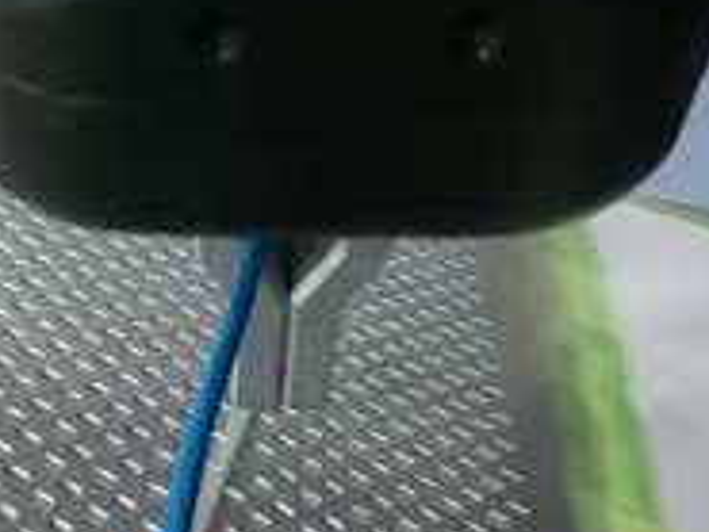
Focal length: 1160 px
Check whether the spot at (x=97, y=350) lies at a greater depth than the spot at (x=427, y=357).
no
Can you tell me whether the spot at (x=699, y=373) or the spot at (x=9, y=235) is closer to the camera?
spot at (x=9, y=235)
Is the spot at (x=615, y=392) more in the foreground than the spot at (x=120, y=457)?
no
